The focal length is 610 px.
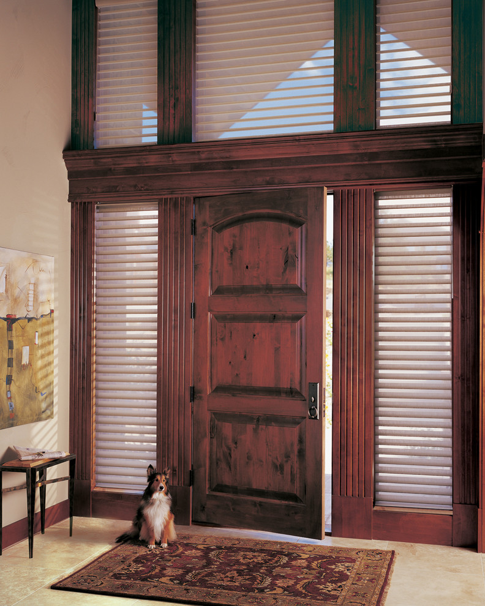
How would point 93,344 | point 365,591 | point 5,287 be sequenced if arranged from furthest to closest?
1. point 93,344
2. point 5,287
3. point 365,591

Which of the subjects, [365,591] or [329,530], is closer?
[365,591]

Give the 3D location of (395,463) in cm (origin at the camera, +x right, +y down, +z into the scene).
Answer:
(102, 107, 407)

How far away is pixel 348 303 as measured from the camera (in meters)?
4.16

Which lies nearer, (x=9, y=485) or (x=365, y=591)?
(x=365, y=591)

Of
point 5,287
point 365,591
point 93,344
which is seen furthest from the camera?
point 93,344

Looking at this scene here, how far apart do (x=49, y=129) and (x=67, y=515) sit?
9.42ft

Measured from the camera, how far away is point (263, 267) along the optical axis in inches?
166

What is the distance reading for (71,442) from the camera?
4.61 m

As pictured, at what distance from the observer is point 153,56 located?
15.1 ft

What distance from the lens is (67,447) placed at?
4594mm

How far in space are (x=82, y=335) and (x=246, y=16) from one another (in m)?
2.64

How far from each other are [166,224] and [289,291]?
1059 millimetres

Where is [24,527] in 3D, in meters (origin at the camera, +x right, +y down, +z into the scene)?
(-1.45, 1.49, 4.04)

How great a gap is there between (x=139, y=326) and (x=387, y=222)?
194 centimetres

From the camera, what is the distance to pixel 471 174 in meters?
3.93

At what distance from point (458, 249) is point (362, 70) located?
139 cm

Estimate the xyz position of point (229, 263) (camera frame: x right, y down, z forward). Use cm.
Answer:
(-9, -28, 432)

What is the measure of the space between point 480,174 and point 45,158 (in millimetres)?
2999

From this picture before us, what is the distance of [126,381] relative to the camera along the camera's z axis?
15.0ft

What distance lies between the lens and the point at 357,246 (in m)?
4.14

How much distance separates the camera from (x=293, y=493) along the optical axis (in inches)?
161

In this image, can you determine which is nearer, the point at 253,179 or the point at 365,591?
the point at 365,591
